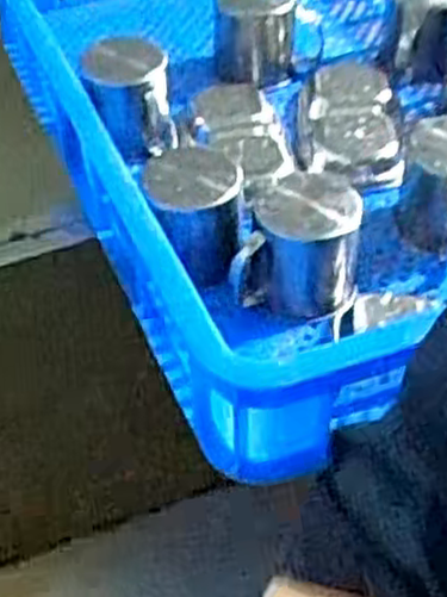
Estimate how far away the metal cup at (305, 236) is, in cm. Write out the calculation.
Edge pixels: (299, 171), (299, 319)
True size ≈ 9.6 cm
Apparent size = 319 − 171 = 148 px
Focal length ≈ 910 px
Depth = focal length × true size ÷ apparent size = 910 × 9.6 ÷ 148 = 59.0 cm
